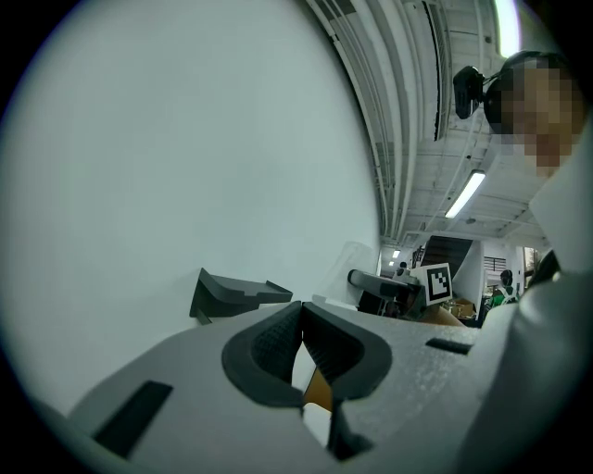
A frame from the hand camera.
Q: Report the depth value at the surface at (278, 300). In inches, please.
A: 10 inches.
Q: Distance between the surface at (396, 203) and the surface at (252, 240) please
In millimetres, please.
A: 2382 millimetres.
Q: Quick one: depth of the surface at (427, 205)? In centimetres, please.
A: 211 centimetres.
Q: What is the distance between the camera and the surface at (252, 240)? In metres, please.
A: 0.30 metres.
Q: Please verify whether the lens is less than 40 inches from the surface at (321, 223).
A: Yes.
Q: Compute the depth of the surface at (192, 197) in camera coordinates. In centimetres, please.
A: 19 centimetres.
